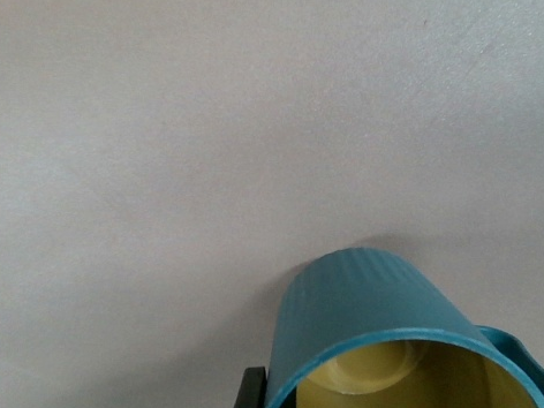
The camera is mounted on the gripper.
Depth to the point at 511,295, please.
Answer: 0.22 metres
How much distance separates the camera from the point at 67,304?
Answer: 0.25 metres
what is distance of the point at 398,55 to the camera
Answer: 0.22 metres
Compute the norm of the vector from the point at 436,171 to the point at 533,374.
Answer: 0.11 metres
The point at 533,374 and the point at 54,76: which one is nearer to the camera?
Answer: The point at 533,374
